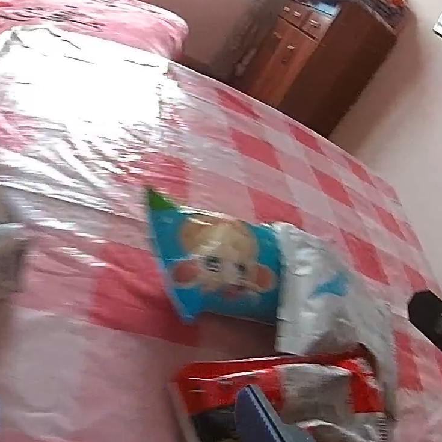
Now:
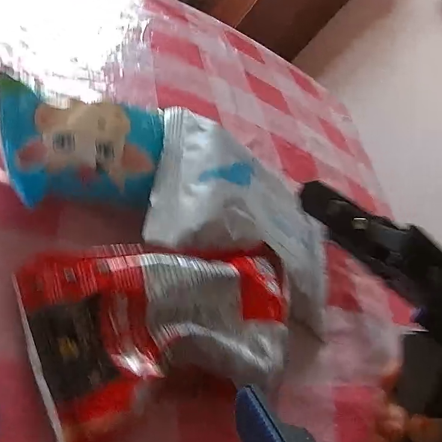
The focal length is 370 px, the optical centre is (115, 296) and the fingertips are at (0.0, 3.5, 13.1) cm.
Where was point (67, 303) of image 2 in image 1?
[223, 406]
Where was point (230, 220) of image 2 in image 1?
[338, 329]
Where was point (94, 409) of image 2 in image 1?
out of view
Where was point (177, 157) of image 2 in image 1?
[294, 273]
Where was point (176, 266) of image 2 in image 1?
[305, 373]
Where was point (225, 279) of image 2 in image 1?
[339, 380]
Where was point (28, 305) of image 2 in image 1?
[191, 408]
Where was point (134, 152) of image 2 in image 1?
[263, 271]
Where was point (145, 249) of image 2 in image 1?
[282, 360]
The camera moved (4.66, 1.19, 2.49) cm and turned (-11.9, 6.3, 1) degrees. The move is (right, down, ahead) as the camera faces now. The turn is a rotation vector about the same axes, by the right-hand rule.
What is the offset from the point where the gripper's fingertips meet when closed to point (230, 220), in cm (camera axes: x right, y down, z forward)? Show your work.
In image 1: (338, 329)
Lens distortion: too large to triangulate
Depth by eye ≈ 15.2 cm
Right of the camera ≈ 5.0 cm
Down from the camera ≈ -3.3 cm
From the fingertips = (right, down, depth) - fingertips = (5.0, -3.3, 15.2) - (0.0, 3.5, 13.1) = (5.0, -6.8, 2.1) cm
Would closing now pinch that exact spot? no
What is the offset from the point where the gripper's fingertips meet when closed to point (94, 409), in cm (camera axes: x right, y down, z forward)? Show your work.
In image 1: out of view, so can't triangulate
Depth by eye ≈ 11.9 cm
Right of the camera ≈ -0.7 cm
Down from the camera ≈ 3.8 cm
From the fingertips = (right, down, depth) - fingertips = (-0.7, 3.8, 11.9) - (0.0, 3.5, 13.1) = (-0.7, 0.3, -1.2) cm
Would closing now pinch that exact spot? yes
